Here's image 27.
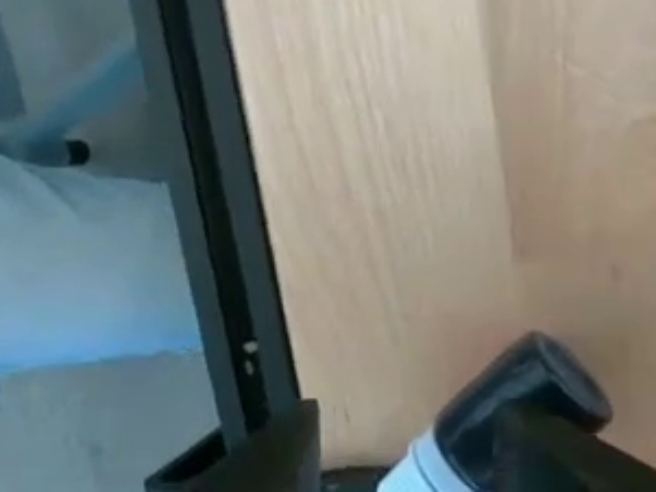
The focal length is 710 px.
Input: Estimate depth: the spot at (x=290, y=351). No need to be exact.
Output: I'd estimate 0.13 m.
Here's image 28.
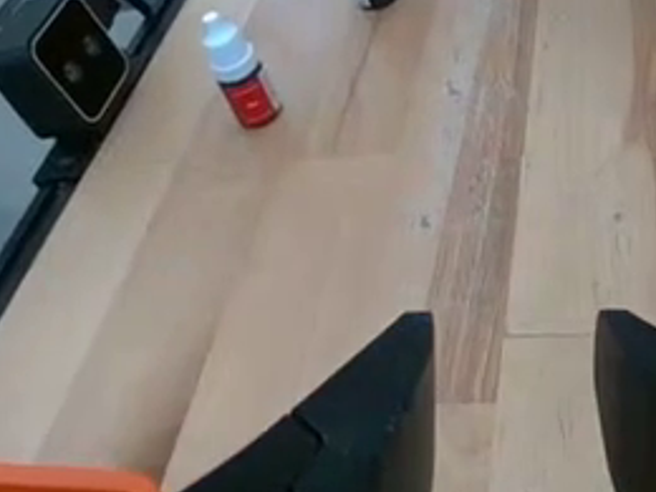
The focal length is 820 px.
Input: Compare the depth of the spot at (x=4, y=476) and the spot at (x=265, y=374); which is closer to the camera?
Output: the spot at (x=4, y=476)
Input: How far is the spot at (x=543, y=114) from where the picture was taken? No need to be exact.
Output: That's 0.28 m.
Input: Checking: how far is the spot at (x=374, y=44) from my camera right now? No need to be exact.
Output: Around 0.35 m.
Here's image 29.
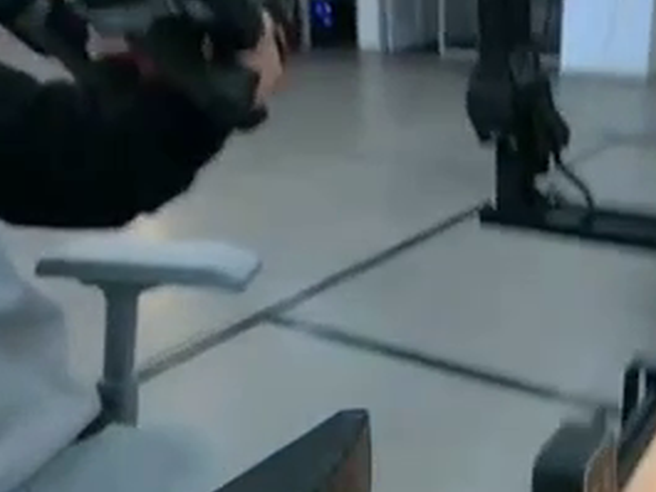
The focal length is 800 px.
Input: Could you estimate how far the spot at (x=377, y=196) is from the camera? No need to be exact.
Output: The depth is 3.98 m.
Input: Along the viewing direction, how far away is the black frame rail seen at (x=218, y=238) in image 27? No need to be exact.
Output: The camera is 0.12 m from the black frame rail seen at (x=218, y=238) in image 27.
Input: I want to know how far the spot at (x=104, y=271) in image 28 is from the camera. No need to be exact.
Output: 0.31 m or so.
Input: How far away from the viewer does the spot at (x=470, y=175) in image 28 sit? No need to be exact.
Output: Roughly 0.28 m.
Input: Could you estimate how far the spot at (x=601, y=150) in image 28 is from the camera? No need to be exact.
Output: That's 0.26 m.
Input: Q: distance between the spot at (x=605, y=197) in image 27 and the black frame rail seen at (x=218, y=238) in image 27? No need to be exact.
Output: About 0.06 m apart.
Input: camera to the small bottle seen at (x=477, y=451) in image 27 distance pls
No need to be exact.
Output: Close to 0.10 m.
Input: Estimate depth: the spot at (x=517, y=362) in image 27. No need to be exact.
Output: Somewhere near 0.10 m.
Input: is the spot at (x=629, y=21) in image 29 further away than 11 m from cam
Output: No.
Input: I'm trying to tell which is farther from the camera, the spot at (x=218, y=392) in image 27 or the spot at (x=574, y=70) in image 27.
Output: The spot at (x=218, y=392) in image 27.
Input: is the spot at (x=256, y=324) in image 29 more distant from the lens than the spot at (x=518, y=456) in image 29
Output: Yes.
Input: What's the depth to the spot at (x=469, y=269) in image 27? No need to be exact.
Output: I'd estimate 0.11 m.
